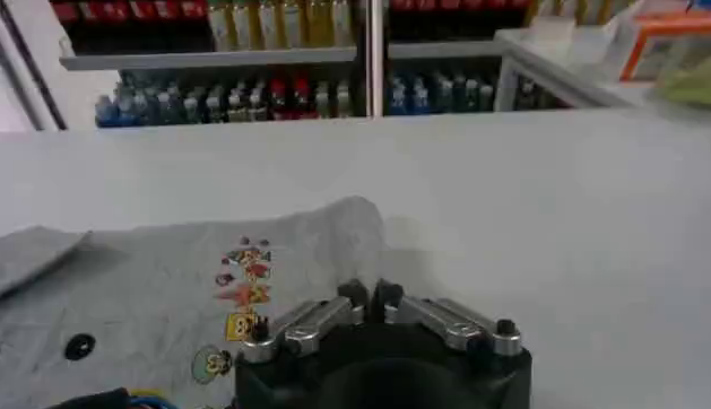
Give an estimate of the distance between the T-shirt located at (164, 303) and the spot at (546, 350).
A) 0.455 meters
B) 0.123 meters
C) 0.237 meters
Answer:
C
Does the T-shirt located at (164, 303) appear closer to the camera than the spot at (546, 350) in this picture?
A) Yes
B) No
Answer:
B
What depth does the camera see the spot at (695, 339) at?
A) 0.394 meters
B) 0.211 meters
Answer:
B
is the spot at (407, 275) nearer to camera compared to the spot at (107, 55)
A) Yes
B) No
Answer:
A
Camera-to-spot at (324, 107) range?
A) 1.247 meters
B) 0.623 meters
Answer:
A
